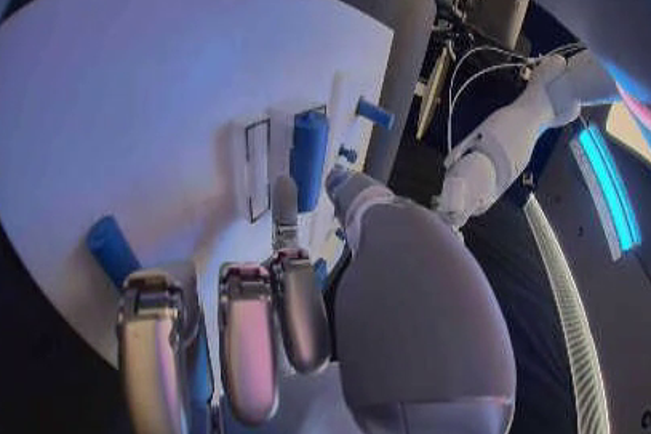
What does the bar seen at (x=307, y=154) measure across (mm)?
25
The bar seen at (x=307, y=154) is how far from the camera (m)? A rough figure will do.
0.14
